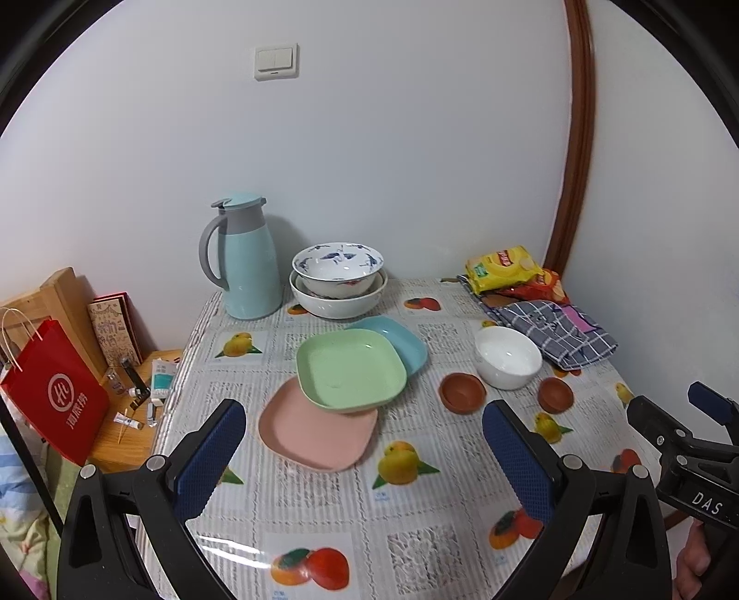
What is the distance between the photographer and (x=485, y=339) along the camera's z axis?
46.0cm

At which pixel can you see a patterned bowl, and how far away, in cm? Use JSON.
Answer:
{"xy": [337, 266], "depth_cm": 61.9}

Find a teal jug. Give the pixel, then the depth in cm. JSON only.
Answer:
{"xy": [247, 263], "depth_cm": 47.8}

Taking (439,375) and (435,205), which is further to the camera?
(435,205)

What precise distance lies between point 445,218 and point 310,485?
0.621m

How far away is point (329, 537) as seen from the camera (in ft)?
0.783

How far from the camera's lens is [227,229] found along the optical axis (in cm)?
43.9

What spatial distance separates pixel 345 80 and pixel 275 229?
0.362 m

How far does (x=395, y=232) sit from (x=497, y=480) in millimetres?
548

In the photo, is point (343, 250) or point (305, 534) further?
point (343, 250)

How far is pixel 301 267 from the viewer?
0.563 m

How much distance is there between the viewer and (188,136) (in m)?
0.411

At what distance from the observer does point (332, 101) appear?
44.0cm

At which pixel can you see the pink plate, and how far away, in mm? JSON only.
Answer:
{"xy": [314, 434], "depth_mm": 346}

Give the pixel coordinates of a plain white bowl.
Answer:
(507,363)

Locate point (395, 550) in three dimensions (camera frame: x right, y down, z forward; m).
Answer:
(0.033, 0.245, 0.229)

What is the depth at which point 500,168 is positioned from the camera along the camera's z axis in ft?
1.895

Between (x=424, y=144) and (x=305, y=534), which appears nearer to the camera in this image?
(x=305, y=534)

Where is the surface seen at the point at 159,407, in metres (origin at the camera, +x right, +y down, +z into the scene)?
(-0.487, 0.204, 0.522)

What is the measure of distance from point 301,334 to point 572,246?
80.8 cm

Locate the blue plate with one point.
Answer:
(397, 342)

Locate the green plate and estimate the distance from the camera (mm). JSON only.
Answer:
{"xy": [351, 369], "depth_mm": 402}

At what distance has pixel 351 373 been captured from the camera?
1.305ft
